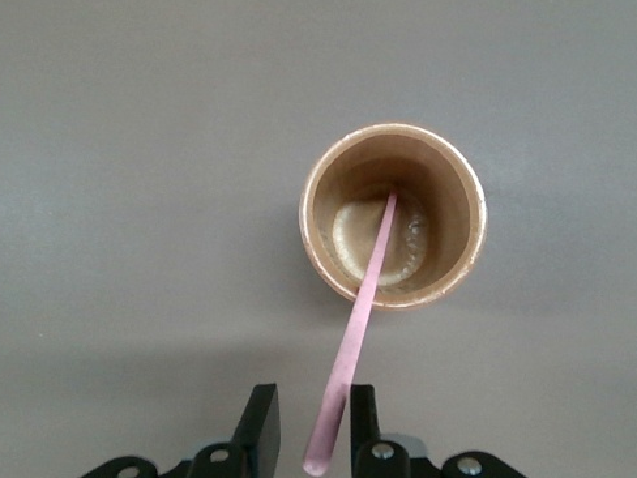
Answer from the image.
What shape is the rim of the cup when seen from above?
Round, like a circle
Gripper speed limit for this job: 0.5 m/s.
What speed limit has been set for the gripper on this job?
0.5 m/s
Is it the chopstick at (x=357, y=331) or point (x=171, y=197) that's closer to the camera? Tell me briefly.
Should be the chopstick at (x=357, y=331).
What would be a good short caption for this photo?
Pink stick resting in a tan cup
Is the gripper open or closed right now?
Open
